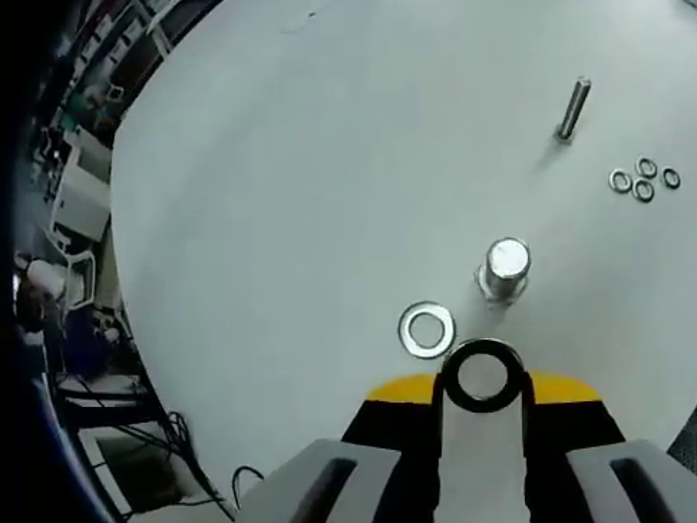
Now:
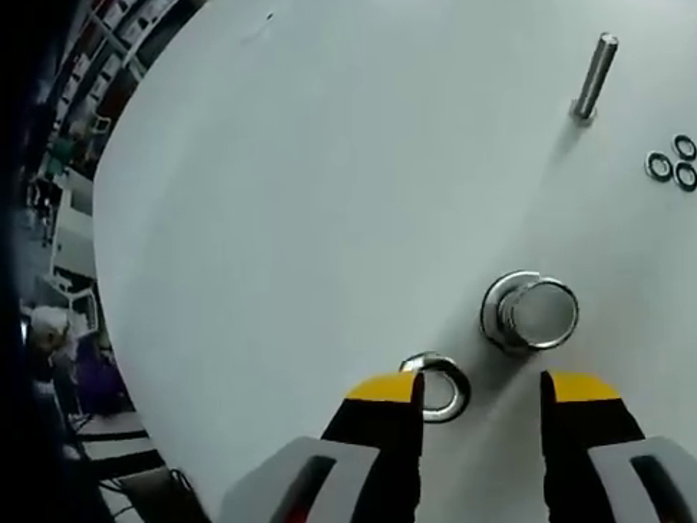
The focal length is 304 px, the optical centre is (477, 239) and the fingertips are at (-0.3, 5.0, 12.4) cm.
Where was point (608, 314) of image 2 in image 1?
[563, 313]
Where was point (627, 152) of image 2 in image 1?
[596, 169]
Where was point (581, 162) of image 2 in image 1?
[556, 176]
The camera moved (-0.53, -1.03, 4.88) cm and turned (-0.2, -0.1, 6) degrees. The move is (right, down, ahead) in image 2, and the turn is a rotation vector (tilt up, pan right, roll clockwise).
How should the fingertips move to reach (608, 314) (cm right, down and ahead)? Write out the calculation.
Match in image 1: (563, 313)
Lens distortion: too large to triangulate
Depth ≈ 13.4 cm
Right of the camera ≈ 6.3 cm
Down from the camera ≈ 3.6 cm
Offset = (right, down, depth) - fingertips = (6.3, 3.6, 13.4) - (-0.3, 5.0, 12.4) = (6.6, -1.4, 1.0) cm
Between the fingers? no
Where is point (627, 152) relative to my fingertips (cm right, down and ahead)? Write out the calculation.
Match in image 1: (596, 169)
Lens distortion: too large to triangulate
Depth ≈ 15.3 cm
Right of the camera ≈ 8.5 cm
Down from the camera ≈ -5.0 cm
Offset = (right, down, depth) - fingertips = (8.5, -5.0, 15.3) - (-0.3, 5.0, 12.4) = (8.8, -10.0, 2.9) cm
Between the fingers? no
